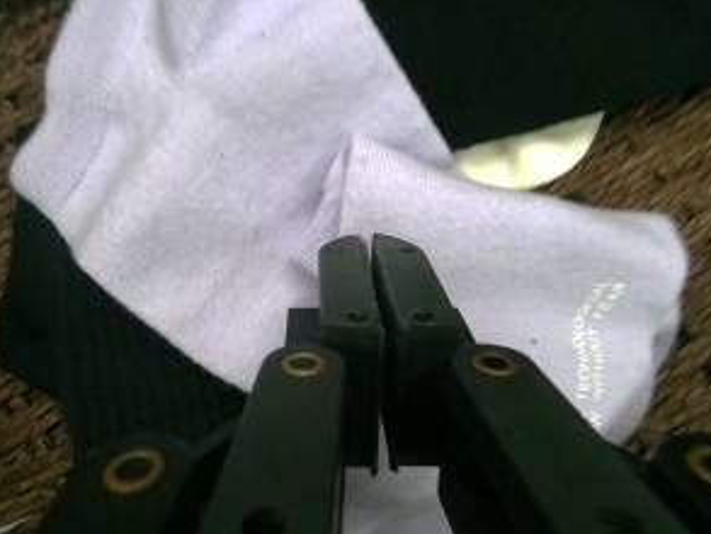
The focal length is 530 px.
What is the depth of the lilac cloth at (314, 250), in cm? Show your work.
Physical size ≈ 7.1 cm
Edge pixels: (220, 374), (423, 110)
Apparent size = √((423 − 220)² + (374 − 110)²) = 333 px
Distance from the camera = focal length × physical size / apparent size = 530 × 7.1 / 333 = 11.3 cm
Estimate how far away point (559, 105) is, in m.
0.129
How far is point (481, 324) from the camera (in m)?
0.101
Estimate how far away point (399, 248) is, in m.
0.096
